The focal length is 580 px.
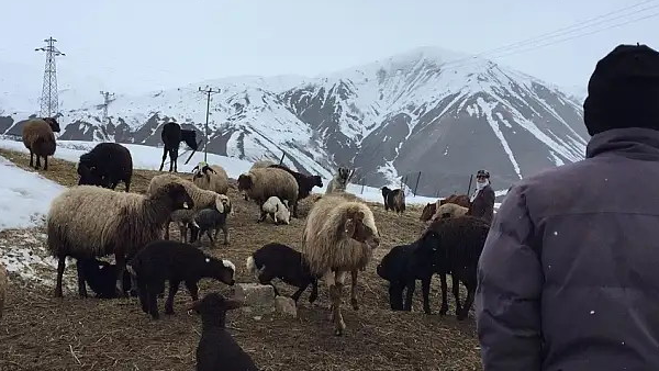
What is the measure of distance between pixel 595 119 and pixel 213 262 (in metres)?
5.92

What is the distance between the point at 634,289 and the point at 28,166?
17259mm

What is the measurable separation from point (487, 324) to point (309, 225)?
20.3 ft

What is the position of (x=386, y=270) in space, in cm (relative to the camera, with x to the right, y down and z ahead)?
(89, 134, 910)

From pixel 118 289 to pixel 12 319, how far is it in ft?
5.76

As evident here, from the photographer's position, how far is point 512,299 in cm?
196

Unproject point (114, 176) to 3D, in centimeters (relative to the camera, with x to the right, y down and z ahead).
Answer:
(-520, -23, 1380)

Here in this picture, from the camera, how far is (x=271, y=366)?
5617 millimetres

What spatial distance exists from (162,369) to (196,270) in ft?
6.37

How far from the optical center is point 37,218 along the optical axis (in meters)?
10.9

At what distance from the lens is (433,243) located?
824 cm

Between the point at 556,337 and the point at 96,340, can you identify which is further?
the point at 96,340

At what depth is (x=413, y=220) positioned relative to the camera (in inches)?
723

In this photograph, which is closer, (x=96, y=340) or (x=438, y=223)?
(x=96, y=340)

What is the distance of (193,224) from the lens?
10.8 meters

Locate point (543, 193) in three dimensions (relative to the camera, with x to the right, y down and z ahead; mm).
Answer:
(737, 29, 2013)

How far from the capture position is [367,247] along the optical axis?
747 centimetres

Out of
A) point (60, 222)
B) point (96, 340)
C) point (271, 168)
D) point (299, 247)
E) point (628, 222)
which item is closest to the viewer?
point (628, 222)

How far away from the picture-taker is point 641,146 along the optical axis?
2020 millimetres

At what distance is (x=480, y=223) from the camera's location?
826cm

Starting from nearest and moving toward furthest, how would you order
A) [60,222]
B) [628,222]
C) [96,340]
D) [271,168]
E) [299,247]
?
[628,222], [96,340], [60,222], [299,247], [271,168]

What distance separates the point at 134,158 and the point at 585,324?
2878cm

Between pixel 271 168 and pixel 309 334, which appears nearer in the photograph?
pixel 309 334
